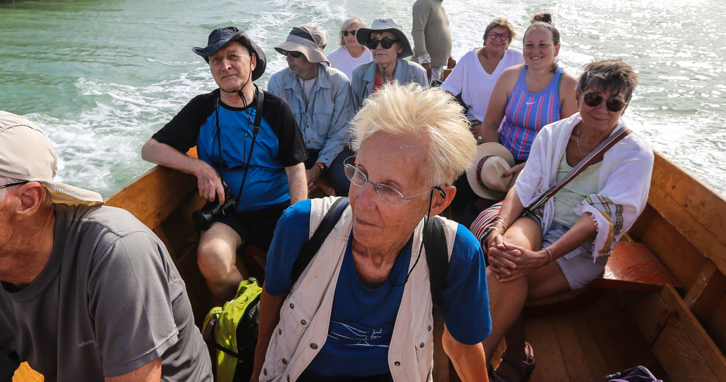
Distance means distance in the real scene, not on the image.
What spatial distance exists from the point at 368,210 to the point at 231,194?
4.48ft

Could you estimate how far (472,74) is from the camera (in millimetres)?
3704

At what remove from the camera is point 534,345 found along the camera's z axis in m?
2.30

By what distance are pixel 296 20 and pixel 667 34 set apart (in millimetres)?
10733

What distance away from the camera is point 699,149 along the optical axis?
692cm

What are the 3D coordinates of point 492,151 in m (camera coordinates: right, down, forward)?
(0.77, -0.24, 2.84)

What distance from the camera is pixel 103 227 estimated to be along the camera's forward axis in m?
1.03

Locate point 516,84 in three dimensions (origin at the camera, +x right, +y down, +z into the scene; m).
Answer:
(0.95, -0.66, 2.92)

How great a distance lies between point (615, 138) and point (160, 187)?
2.10m

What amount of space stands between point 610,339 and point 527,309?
40 cm

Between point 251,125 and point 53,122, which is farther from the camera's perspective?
point 53,122

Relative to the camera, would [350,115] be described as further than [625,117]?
No

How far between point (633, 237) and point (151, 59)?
8532 millimetres

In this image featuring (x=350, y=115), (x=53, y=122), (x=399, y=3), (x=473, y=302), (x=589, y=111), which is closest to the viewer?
(x=473, y=302)

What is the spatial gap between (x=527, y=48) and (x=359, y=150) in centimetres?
206

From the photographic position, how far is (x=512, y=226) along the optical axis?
210 centimetres

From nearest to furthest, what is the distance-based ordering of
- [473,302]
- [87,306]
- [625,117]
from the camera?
[87,306], [473,302], [625,117]

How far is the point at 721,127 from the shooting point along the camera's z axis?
7.76m

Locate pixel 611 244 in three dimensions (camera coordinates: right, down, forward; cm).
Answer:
(102, 22, 197)

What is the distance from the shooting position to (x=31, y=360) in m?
1.11

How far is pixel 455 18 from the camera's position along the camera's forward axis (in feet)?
38.8

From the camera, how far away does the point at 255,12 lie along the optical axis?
12559mm
